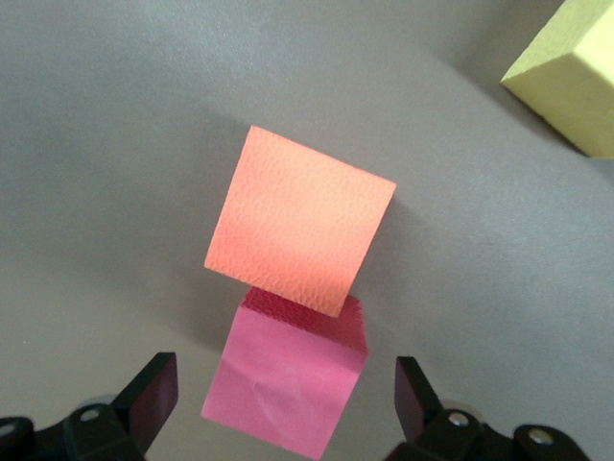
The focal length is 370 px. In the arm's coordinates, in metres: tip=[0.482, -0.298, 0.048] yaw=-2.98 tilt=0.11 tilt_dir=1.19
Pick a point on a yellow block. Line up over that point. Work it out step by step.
Yellow block: at (561, 76)
Spot straight below the gripper: (286, 375)
Offset right in the picture: about 0.113 m
Offset up in the picture: about 0.124 m
Picture right, in the arm's axes = (cos(yaw), sin(yaw)) = (cos(-2.98), sin(-2.98)) = (-0.987, -0.161)
Picture up, in the arm's axes = (-sin(yaw), cos(yaw)) = (0.161, -0.987)
Move = offset right * picture right + offset up * picture up = 0.113 * (-0.987, -0.161) + 0.124 * (0.161, -0.987) = (-0.092, -0.141) m
New position = tip + move = (0.482, -0.298) + (-0.092, -0.141) = (0.390, -0.439) m
Length of the move = sqrt((-0.092)^2 + (-0.141)^2) = 0.168 m
Lined up already (within 0.02 m)? 0.168 >= 0.02, so no
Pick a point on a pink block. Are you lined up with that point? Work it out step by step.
Pink block: at (293, 359)
Spot straight below the gripper: (286, 375)
Offset right in the picture: about 0.003 m
Offset up in the picture: about 0.009 m
Picture right, in the arm's axes = (cos(yaw), sin(yaw)) = (cos(-2.98), sin(-2.98)) = (-0.987, -0.161)
Picture up, in the arm's axes = (-sin(yaw), cos(yaw)) = (0.161, -0.987)
Move = offset right * picture right + offset up * picture up = 0.003 * (-0.987, -0.161) + 0.009 * (0.161, -0.987) = (-0.002, -0.009) m
New position = tip + move = (0.482, -0.298) + (-0.002, -0.009) = (0.480, -0.307) m
Length of the move = sqrt((-0.002)^2 + (-0.009)^2) = 0.009 m
Lined up (within 0.02 m)? 0.009 < 0.02, so yes
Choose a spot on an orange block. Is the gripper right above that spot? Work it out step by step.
Orange block: at (301, 215)
Spot straight below the gripper: (286, 375)
Offset right in the picture: about 0.009 m
Offset up in the picture: about 0.073 m
Picture right, in the arm's axes = (cos(yaw), sin(yaw)) = (cos(-2.98), sin(-2.98)) = (-0.987, -0.161)
Picture up, in the arm's axes = (-sin(yaw), cos(yaw)) = (0.161, -0.987)
Move = offset right * picture right + offset up * picture up = 0.009 * (-0.987, -0.161) + 0.073 * (0.161, -0.987) = (0.003, -0.073) m
New position = tip + move = (0.482, -0.298) + (0.003, -0.073) = (0.485, -0.371) m
Length of the move = sqrt(0.003^2 + (-0.073)^2) = 0.073 m
Lined up (within 0.02 m)? 0.073 >= 0.02, so no
